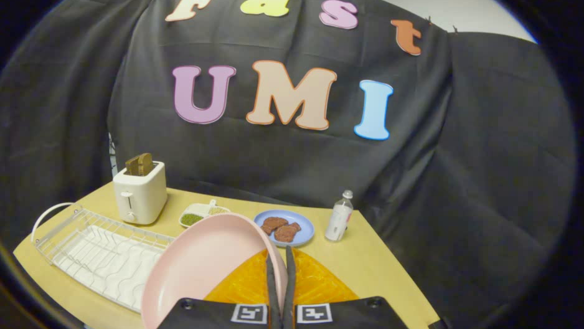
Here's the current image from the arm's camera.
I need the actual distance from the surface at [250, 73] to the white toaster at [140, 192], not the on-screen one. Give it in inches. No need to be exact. 27 in
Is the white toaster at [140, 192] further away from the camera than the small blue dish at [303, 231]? No
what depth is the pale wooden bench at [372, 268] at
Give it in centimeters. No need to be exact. 49 cm
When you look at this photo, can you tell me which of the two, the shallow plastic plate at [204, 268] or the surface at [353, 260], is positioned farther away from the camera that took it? The surface at [353, 260]
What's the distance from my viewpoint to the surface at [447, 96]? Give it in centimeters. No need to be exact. 77 cm
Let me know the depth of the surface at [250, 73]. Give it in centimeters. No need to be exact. 78 cm
